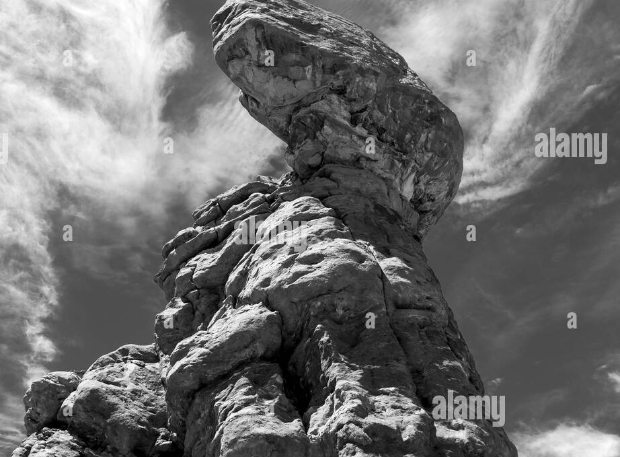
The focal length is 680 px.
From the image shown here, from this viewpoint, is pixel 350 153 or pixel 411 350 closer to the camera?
pixel 411 350

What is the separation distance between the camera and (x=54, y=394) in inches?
1383

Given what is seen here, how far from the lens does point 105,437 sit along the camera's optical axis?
107 feet

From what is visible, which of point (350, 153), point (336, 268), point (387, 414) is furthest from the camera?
point (350, 153)

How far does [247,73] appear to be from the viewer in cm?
4150

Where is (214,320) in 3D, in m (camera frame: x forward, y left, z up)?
(35.07, 4.93, -4.74)

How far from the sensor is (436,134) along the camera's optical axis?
42597mm

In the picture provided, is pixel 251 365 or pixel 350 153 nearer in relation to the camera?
pixel 251 365

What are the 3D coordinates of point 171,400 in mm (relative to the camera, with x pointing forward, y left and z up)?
(29934, 6200, -7688)

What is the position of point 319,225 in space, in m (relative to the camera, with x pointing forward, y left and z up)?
(34.08, -0.47, 0.13)

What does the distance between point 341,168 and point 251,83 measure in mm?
7597

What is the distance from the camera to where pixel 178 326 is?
38234mm

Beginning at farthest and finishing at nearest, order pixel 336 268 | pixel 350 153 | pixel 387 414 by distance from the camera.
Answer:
pixel 350 153 → pixel 336 268 → pixel 387 414

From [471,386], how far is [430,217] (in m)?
17.2

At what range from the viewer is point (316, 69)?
40.7 m

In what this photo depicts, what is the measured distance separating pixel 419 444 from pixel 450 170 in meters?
22.5

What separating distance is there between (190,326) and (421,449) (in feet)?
56.2

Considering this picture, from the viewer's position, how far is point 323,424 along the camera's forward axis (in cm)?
2604

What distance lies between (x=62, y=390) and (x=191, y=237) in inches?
503

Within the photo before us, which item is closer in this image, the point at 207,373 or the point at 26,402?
the point at 207,373

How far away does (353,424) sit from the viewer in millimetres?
25239

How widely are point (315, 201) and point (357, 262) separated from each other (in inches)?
269

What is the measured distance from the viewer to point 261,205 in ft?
135
